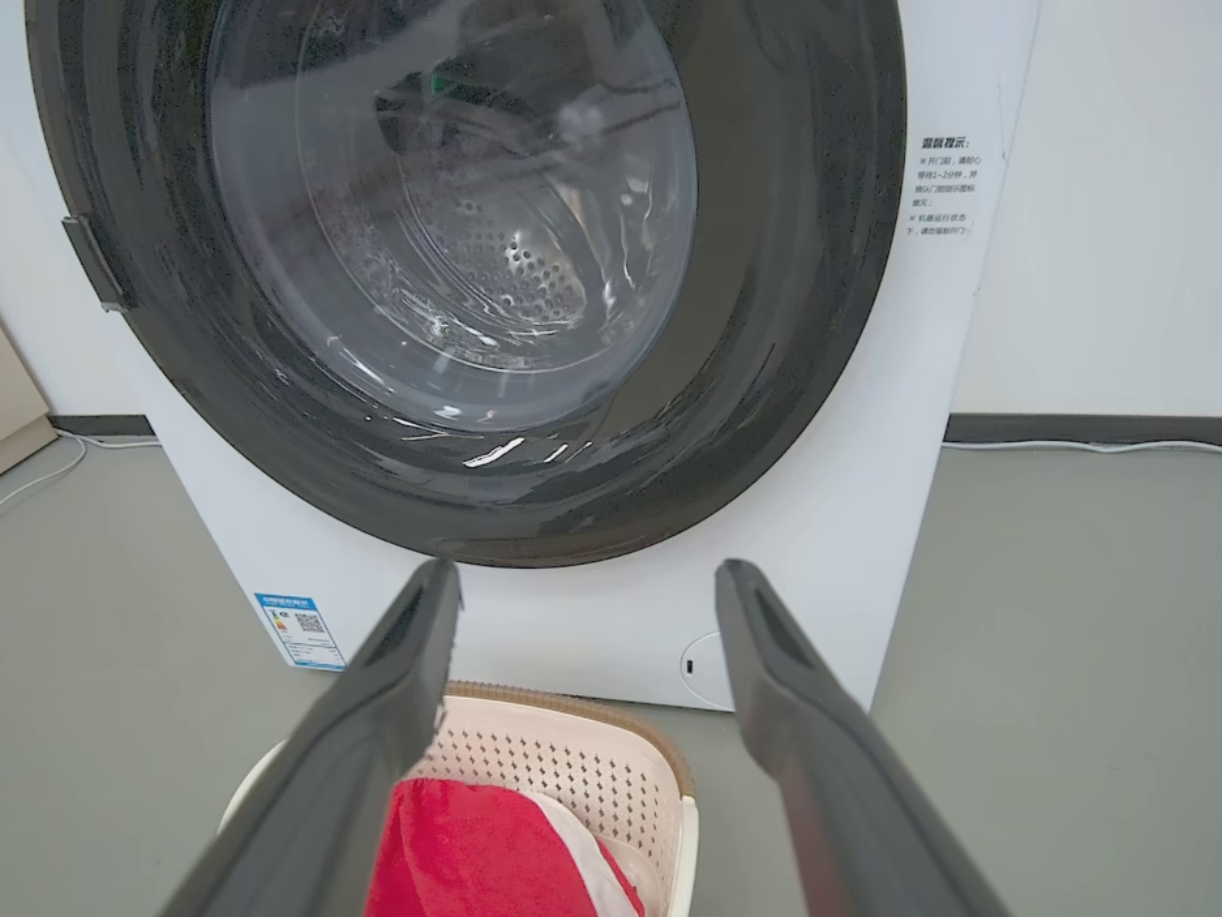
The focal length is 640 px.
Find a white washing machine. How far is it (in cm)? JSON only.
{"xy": [534, 252], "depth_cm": 42.1}
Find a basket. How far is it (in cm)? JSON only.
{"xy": [528, 741], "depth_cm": 52.8}
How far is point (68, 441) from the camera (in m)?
1.444
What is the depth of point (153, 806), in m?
0.639
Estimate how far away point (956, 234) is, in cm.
34.0
